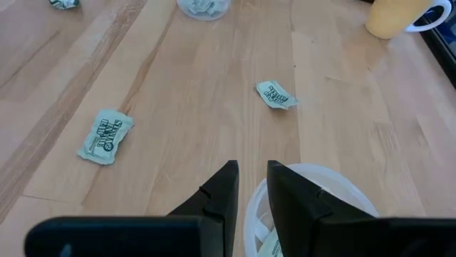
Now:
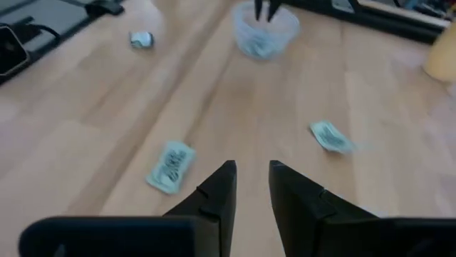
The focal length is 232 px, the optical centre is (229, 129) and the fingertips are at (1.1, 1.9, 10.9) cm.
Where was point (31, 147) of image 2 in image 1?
out of view
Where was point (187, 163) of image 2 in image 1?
[123, 132]
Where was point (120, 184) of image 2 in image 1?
[46, 160]
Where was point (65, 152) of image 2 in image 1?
out of view
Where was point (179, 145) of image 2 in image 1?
[113, 114]
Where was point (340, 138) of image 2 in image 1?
[284, 95]
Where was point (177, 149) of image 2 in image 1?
[112, 118]
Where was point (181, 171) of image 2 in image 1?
[117, 140]
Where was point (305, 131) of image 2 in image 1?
[250, 91]
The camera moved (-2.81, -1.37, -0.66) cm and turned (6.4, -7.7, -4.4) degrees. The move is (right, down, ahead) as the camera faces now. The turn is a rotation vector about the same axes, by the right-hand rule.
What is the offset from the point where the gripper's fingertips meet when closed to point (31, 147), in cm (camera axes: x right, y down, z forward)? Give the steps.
Same point in image 1: out of view, so can't triangulate
Estimated depth ≈ 22.5 cm
Right of the camera ≈ -19.5 cm
Down from the camera ≈ 1.7 cm
From the fingertips = (right, down, depth) - fingertips = (-19.5, 1.7, 22.5) - (1.1, 1.9, 10.9) = (-20.6, -0.2, 11.6) cm
Between the fingers? no
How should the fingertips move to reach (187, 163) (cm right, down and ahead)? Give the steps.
Same point in image 1: (123, 132)
Lens distortion: small
Without the rotation = (123, 132) rotated by (-6.4, 7.7, 4.4) degrees = (157, 151)
Parallax in x = 157 - 187 = -30 px
Pixels from centre = 157 - 229 = -72 px
Depth = (focal length · move right - pixels from centre · move ahead) / parallax = (232 · (-2.81) - (-72) · (-0.66)) / (-30) = (-651.92 - 47.52) / (-30) = -699.44 / (-30) = 23.3 cm
Right of the camera = (x - centre x) · depth / focal length = (187 - 229) · 23.3 / 232 = -4.2 cm
Down from the camera = (y - centre y) · depth / focal length = (163 - 129) · 23.3 / 232 = 3.4 cm
From the fingertips = (right, down, depth) - fingertips = (-4.2, 3.4, 23.3) - (1.1, 1.9, 10.9) = (-5.3, 1.5, 12.4) cm
Between the fingers? no
